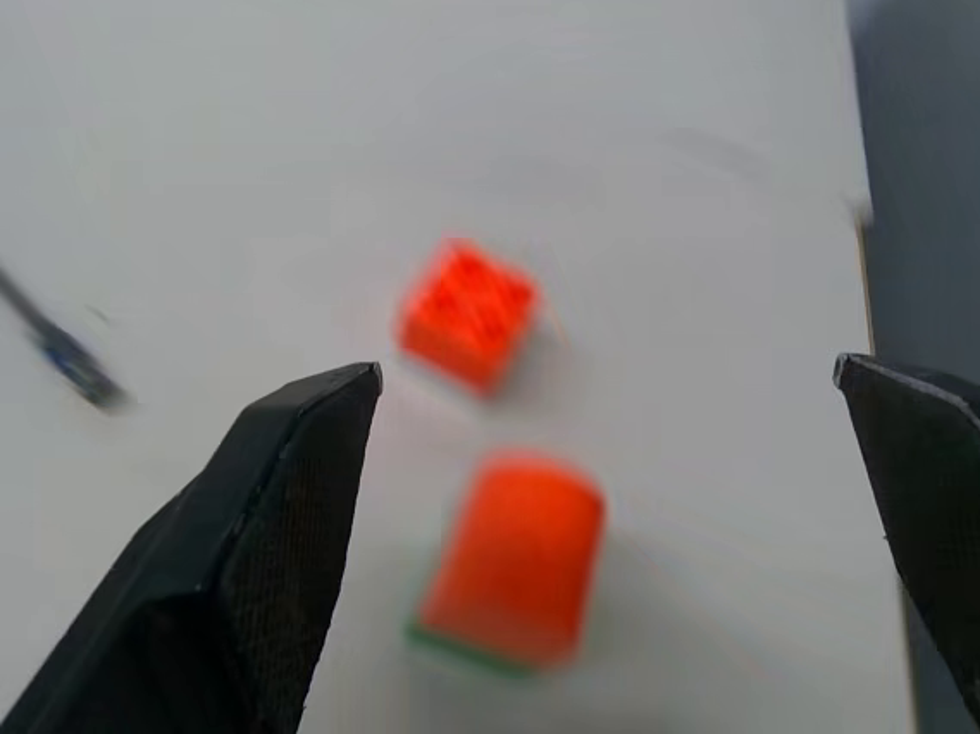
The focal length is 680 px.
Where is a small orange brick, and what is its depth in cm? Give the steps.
Position in the image: (465, 321)
Edge pixels: (438, 367), (497, 262)
Size in the image = sqrt((497 - 438)**2 + (367 - 262)**2) = 120 px
Real size ~ 3.6 cm
Depth = focal length * real size / size in the image = 680 * 3.6 / 120 = 20.4 cm
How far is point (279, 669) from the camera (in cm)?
6.7
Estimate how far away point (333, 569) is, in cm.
8.1
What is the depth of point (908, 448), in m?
0.083
